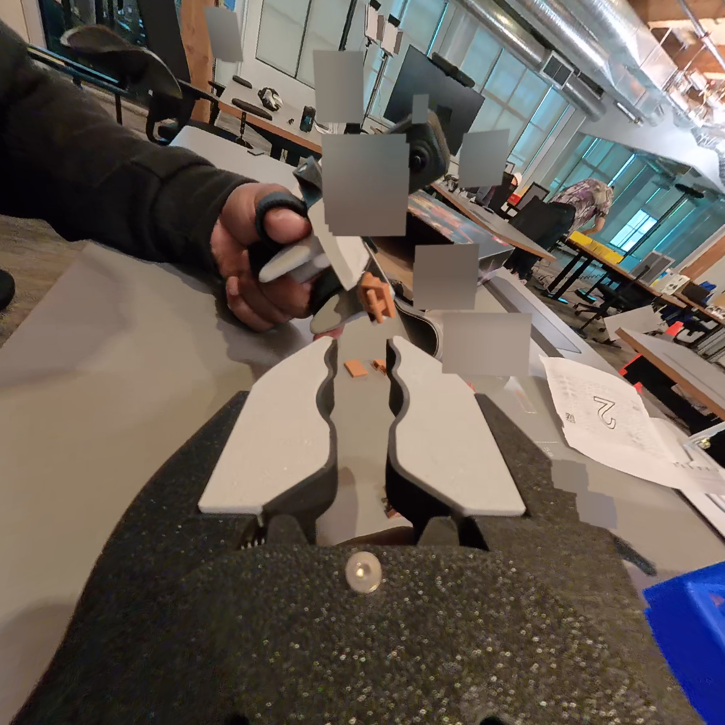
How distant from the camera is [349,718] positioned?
1.44 inches

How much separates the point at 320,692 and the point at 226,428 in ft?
0.190

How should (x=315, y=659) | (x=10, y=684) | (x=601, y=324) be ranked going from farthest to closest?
(x=601, y=324) → (x=10, y=684) → (x=315, y=659)

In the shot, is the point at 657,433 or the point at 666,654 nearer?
the point at 666,654

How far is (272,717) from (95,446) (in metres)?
0.165

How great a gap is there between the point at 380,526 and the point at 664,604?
0.165 meters

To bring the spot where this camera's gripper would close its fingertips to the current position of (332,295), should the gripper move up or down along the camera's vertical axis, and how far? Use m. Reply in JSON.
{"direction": "up", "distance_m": 0.037}

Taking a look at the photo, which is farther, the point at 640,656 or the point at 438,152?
the point at 438,152

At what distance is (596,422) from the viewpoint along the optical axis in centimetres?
35.8

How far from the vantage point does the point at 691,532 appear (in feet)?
0.950

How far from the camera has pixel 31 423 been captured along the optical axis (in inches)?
5.74

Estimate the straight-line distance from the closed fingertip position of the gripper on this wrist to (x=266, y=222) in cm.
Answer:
8.8

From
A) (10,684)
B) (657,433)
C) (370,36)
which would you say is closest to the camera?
(10,684)

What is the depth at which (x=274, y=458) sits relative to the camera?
0.240 feet

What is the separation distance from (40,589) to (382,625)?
0.145 meters

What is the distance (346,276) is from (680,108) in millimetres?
7438

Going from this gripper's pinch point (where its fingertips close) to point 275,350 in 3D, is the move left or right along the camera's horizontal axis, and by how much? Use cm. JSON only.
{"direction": "left", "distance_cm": 7.0}

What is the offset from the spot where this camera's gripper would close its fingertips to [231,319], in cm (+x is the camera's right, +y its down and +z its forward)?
(-10.9, -2.6, 10.9)

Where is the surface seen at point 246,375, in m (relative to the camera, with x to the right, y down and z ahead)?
(-0.083, 0.010, 0.217)

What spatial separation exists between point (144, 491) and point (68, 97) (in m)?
0.364

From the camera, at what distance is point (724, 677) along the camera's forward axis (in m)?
0.146

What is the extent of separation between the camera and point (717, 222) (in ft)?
16.360

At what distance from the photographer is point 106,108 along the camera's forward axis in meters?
2.331

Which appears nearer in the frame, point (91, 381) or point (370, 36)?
point (91, 381)

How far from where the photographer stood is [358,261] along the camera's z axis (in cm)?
14.1

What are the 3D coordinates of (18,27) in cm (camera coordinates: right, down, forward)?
(-268.0, -260.9, 236.8)

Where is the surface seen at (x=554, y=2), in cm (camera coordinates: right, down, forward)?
(241.2, -452.7, 382.9)
